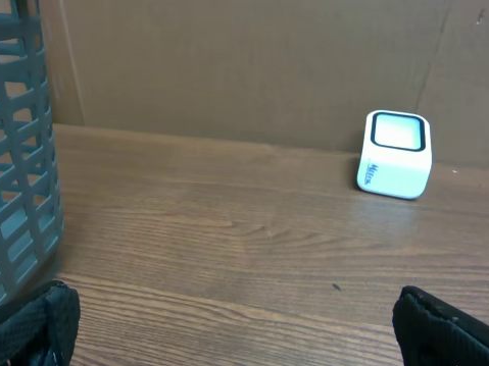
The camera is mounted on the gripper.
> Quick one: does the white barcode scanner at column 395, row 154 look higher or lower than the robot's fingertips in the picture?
higher
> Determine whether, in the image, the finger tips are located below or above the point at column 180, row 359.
above
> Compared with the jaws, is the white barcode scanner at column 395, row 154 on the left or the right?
right
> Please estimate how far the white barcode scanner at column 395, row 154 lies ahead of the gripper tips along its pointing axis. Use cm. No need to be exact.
35 cm
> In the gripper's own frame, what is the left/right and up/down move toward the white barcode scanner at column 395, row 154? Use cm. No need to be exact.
right by 22 cm / down by 9 cm
